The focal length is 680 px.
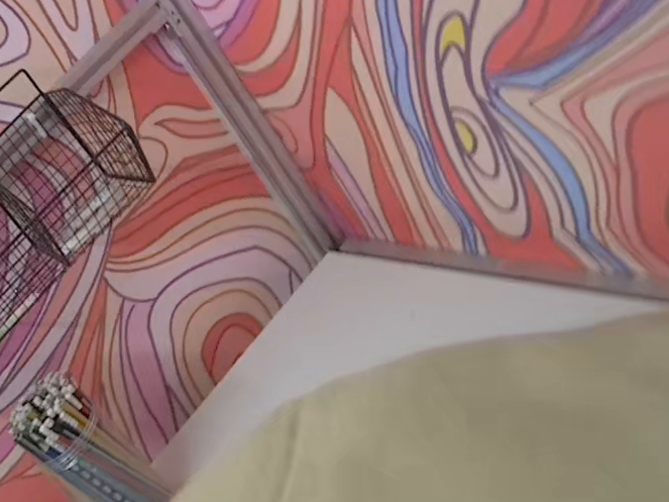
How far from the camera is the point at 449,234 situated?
83.6cm

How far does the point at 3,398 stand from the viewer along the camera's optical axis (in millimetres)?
720

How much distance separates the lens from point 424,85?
0.71 m

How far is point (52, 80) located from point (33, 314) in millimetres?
258

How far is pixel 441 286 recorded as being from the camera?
0.80 meters

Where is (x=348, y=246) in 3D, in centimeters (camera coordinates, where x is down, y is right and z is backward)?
(-0.5, 0.8, -95.8)

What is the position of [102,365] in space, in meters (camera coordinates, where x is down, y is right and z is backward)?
(0.133, -0.279, -0.799)

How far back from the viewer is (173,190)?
0.84 metres

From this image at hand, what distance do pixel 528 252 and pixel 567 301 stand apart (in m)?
0.08

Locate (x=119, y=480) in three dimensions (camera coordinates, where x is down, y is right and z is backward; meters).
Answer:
(0.213, -0.207, -0.648)

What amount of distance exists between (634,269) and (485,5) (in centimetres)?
25.7

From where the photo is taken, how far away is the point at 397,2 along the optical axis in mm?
655

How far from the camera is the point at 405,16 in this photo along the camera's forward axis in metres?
0.66

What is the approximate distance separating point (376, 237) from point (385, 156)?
14.8cm

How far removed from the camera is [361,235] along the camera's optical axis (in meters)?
0.95

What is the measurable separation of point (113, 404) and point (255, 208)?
0.30 meters

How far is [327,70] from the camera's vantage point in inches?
30.20

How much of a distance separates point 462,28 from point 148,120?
362 mm
